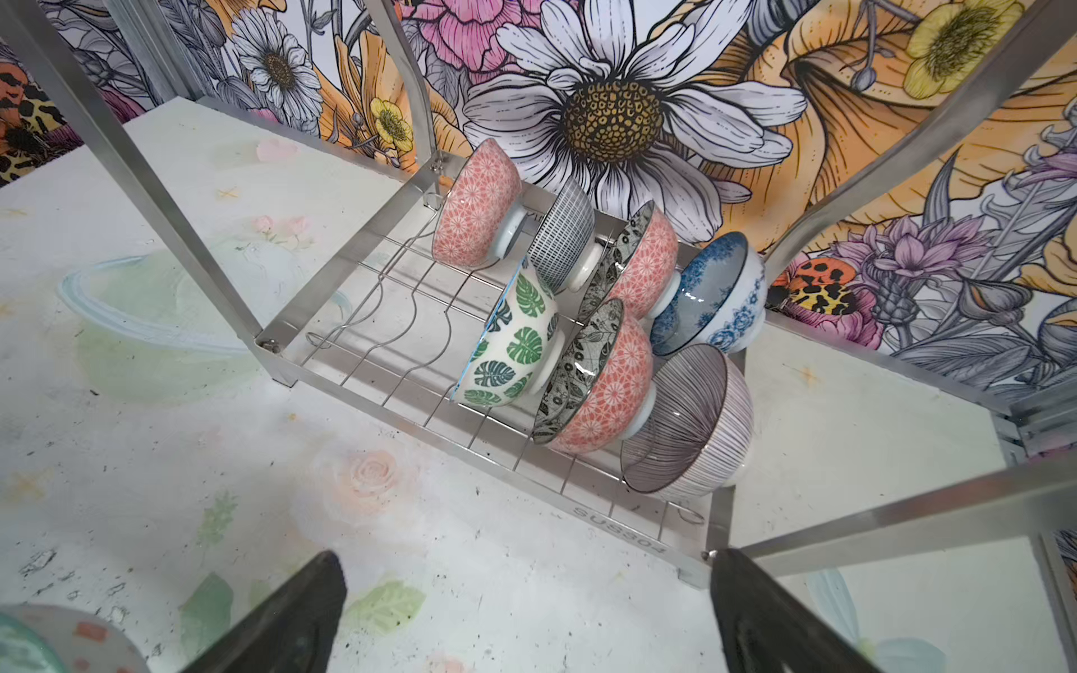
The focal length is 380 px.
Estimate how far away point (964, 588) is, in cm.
31.8
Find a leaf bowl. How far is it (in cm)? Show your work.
Pixel: (521, 342)
Opposite edges: (490, 406), (547, 287)
Span in pixels = sqrt((547 - 490)^2 + (406 - 287)^2) = 132 px
Actual span ≈ 8.7 cm
Depth = focal length * actual span / span in pixels = 380 * 8.7 / 132 = 25.0 cm
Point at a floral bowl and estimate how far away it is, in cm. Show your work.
Pixel: (596, 402)
Opposite edges: (572, 453), (635, 319)
Span in pixels = sqrt((635 - 572)^2 + (453 - 319)^2) = 148 px
Actual span ≈ 9.3 cm
Depth = focal length * actual span / span in pixels = 380 * 9.3 / 148 = 23.9 cm
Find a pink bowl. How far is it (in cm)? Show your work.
Pixel: (480, 211)
Opposite edges: (449, 192), (517, 227)
Span in pixels = sqrt((517 - 449)^2 + (227 - 192)^2) = 76 px
Actual span ≈ 6.6 cm
Depth = focal length * actual span / span in pixels = 380 * 6.6 / 76 = 33.0 cm
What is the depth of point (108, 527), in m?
0.272
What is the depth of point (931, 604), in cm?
30.8
